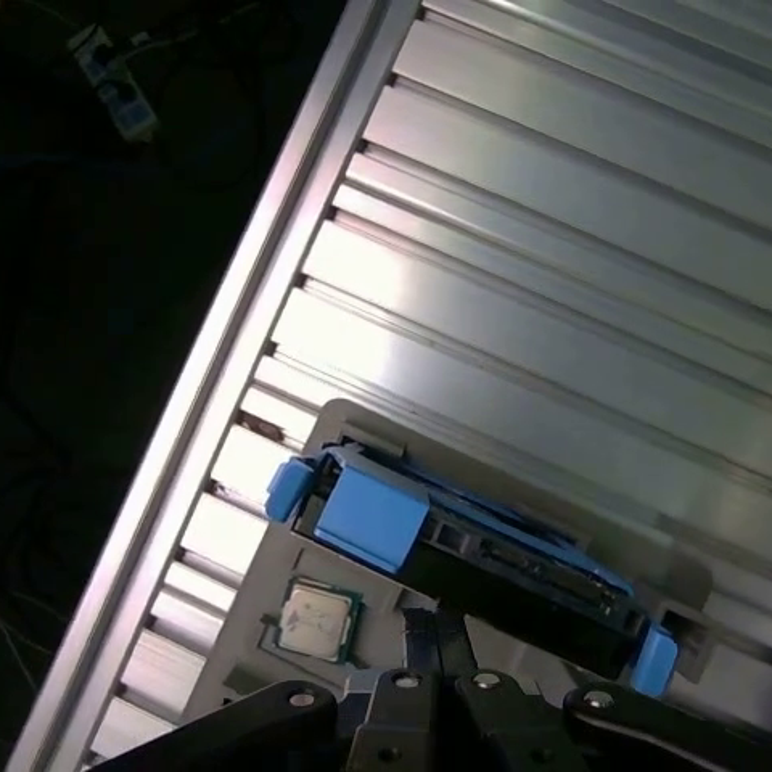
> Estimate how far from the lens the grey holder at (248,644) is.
~0.320 m
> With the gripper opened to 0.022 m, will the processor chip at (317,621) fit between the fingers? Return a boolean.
false
